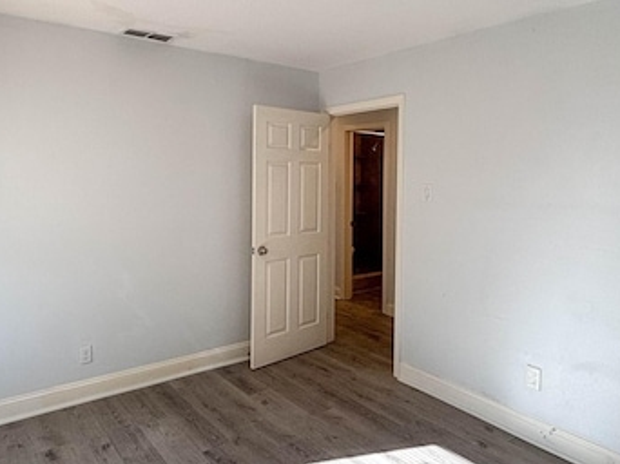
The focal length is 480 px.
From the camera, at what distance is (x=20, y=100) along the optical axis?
9.00 ft

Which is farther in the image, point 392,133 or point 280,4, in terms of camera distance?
point 392,133

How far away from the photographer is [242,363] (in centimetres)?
390

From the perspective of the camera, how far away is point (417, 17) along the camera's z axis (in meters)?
2.69

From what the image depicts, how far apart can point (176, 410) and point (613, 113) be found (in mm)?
3011

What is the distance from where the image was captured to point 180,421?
299 centimetres

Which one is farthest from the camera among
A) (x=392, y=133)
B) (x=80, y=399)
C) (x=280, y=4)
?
(x=392, y=133)

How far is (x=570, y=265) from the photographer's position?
2674 millimetres

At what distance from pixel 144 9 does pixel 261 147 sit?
1349 mm

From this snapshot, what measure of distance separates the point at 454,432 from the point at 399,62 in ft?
8.06

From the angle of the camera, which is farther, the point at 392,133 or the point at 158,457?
the point at 392,133

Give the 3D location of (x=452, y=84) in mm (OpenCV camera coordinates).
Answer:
(933, -989, 3117)

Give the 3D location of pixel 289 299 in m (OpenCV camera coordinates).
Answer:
(-0.18, 0.53, 4.00)

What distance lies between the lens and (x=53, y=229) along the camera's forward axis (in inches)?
117

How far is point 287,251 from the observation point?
3923 mm

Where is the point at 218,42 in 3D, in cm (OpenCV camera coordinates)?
(-65, -134, 324)

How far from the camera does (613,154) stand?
2.44m

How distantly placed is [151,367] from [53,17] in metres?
2.39

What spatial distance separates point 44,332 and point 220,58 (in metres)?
2.24

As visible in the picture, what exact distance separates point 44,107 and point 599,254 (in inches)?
128

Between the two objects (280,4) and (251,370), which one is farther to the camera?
(251,370)

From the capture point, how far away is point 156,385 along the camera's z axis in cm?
347

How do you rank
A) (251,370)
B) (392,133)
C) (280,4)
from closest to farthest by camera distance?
(280,4)
(251,370)
(392,133)
